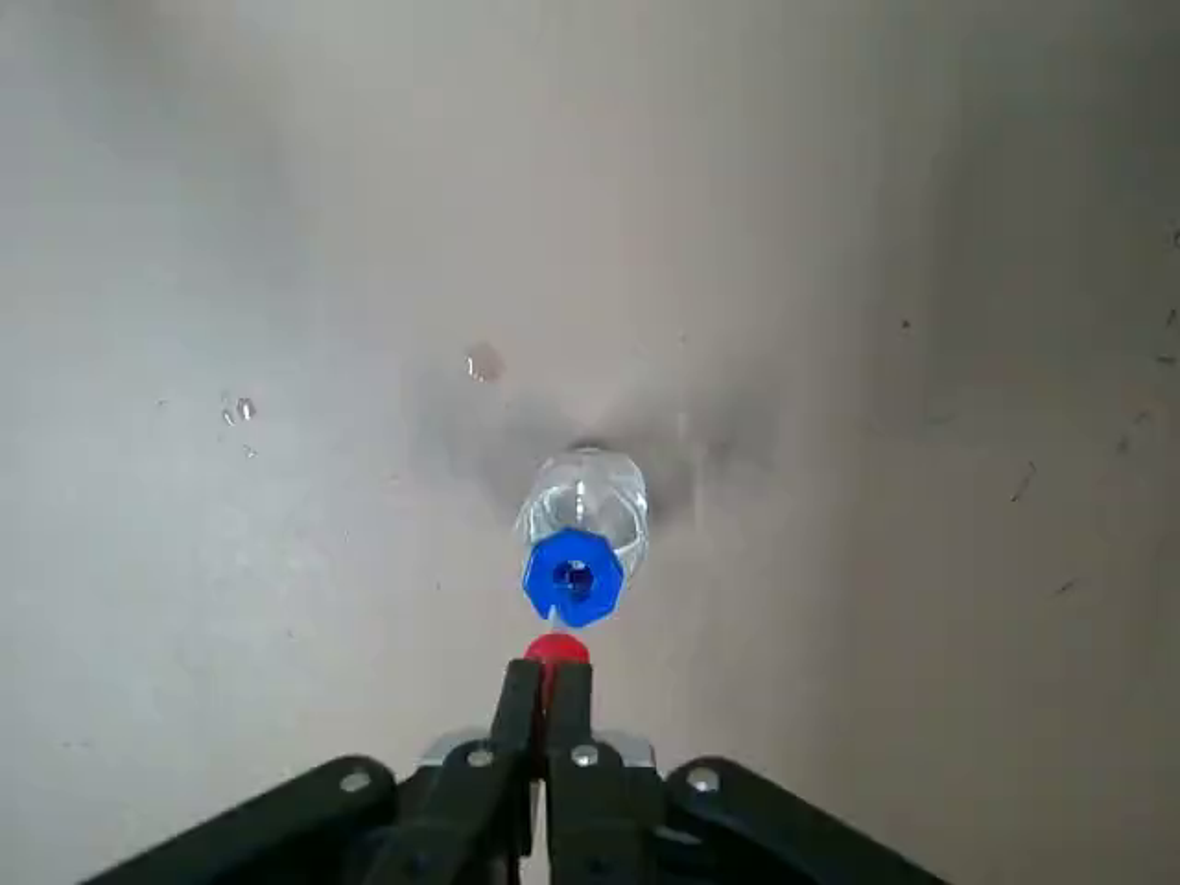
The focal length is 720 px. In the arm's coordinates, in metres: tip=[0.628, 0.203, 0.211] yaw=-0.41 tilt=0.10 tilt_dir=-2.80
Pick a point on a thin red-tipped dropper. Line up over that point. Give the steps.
Thin red-tipped dropper: at (555, 651)
Going straight down, the gripper lands at: (589, 548)
Gap right in the image ≈ 0.000 m
Gap up in the image ≈ 0.008 m, after correcting for the viewing angle (in raw pixels, the point is below the landing spot)
Image right, in the arm's axes = (cos(yaw), sin(yaw)) = (cos(-0.41), sin(-0.41)) = (0.917, -0.399)
Image up, in the arm's axes = (-sin(yaw), cos(yaw)) = (0.399, 0.917)
Move = gap right × image right + gap up × image up = 0.000 × (0.917, -0.399) + 0.008 × (0.399, 0.917) = (0.003, 0.007) m
Goal = tip + move = (0.628, 0.203) + (0.003, 0.007) = (0.631, 0.210) m
Length of the move = √(0.003² + 0.007²) = 0.008 m
Lined up already (within 0.02 m)? 0.008 < 0.02, so yes
